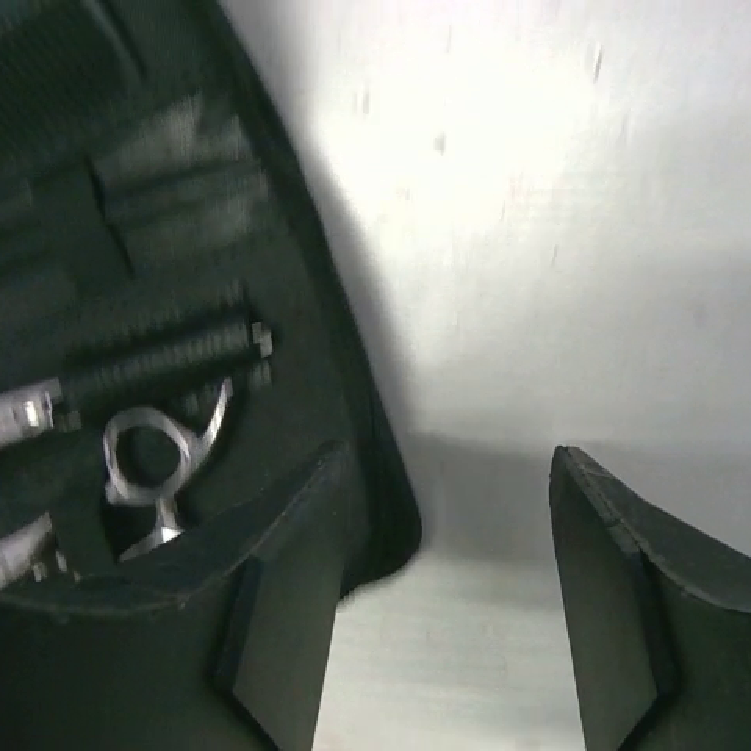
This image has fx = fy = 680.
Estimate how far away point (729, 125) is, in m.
0.142
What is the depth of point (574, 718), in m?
0.170
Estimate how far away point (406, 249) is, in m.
0.161
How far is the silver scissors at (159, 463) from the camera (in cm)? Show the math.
Real span ≈ 2.5 cm
Endpoints: (103, 442), (192, 476)
Span in the image = √((192 − 103)² + (476 − 442)²) = 95 px
Distance from the camera = focal length × real span ÷ span in the image = 680 × 2.5 ÷ 95 = 17.9 cm
